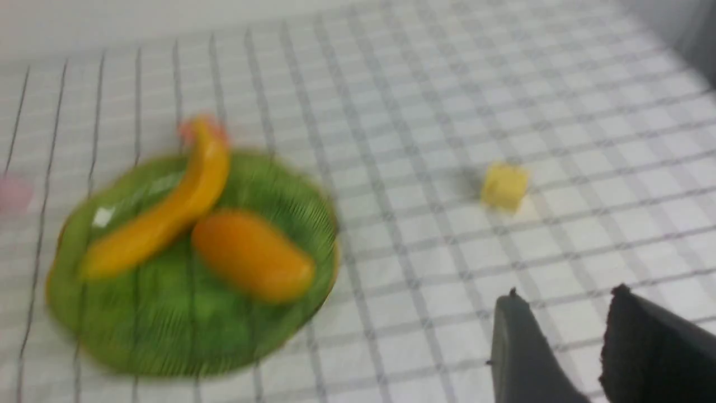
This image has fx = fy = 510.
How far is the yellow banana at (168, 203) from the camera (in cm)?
45.3
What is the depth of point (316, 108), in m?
0.554
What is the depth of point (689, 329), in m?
0.091
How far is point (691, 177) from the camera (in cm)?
45.7
